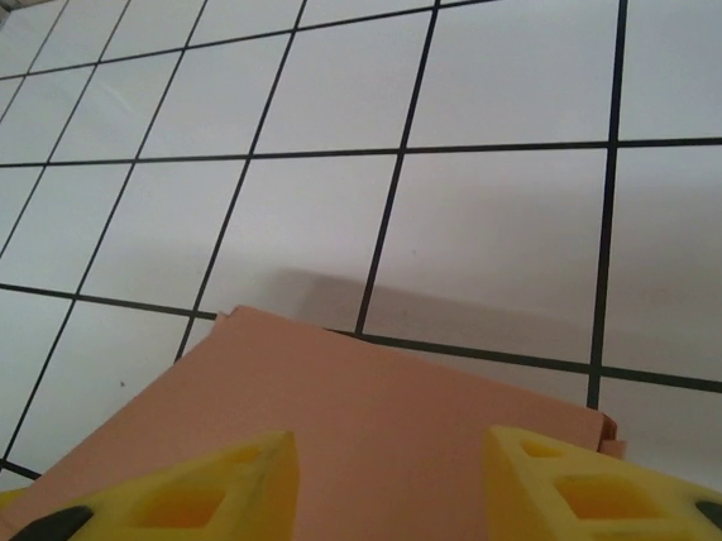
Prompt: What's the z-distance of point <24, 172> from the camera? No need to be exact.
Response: 16 inches

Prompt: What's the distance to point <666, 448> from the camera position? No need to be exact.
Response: 6 inches

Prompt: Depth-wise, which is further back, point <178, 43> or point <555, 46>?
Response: point <178, 43>

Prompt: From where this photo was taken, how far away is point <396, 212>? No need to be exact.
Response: 10 inches

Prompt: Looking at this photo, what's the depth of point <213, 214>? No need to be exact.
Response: 12 inches

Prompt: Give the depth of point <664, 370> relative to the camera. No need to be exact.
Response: 7 inches

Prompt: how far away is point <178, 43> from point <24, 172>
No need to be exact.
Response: 6 inches

